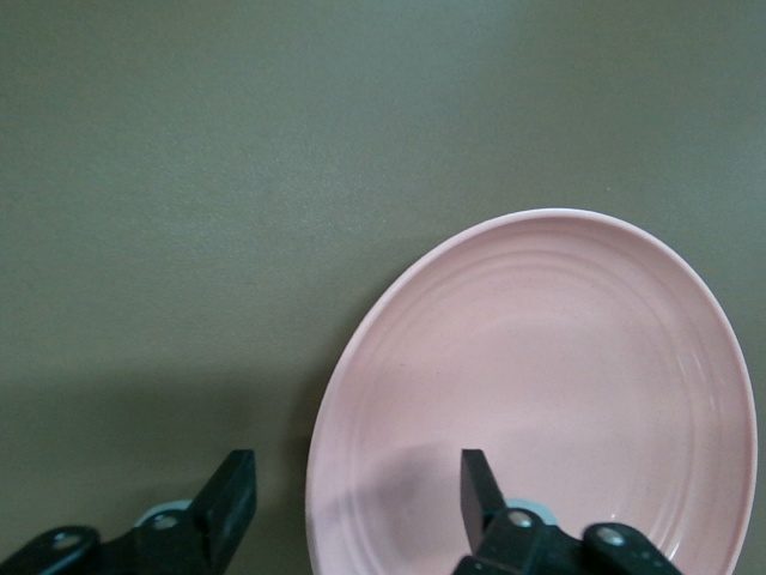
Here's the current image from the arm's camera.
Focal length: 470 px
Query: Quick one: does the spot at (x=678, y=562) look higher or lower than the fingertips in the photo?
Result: lower
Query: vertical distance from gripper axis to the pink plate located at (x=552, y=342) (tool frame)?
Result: 3.8 cm up
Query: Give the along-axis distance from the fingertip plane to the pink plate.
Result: 4.0 cm
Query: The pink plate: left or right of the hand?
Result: right
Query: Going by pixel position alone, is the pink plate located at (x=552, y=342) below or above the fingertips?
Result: above
